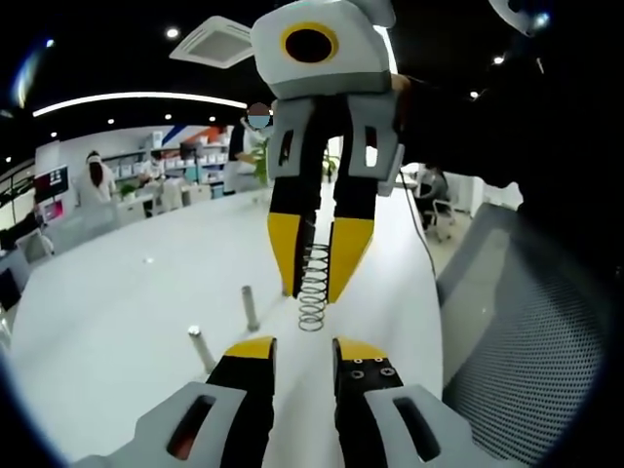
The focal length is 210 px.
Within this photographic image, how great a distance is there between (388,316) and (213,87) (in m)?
4.690

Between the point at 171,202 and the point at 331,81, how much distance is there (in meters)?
2.785

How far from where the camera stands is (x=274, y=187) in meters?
0.120

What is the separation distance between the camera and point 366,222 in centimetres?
10.0

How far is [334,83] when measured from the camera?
0.097 metres

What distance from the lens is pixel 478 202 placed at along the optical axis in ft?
11.178

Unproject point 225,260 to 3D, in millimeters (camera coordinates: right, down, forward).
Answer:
(-175, 39, 402)

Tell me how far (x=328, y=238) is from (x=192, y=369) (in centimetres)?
42.5

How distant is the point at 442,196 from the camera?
3092 millimetres

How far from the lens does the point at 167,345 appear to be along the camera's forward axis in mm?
178

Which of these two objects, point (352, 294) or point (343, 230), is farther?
point (352, 294)

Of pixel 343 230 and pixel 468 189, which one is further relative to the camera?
pixel 468 189

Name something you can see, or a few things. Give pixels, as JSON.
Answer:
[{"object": "held spring", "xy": [312, 310]}]

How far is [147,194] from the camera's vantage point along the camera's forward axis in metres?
2.055

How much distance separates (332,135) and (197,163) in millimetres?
4048

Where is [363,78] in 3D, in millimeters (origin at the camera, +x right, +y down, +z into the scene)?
(30, -93, 88)

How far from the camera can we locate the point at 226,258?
410 millimetres

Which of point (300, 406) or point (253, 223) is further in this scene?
point (253, 223)
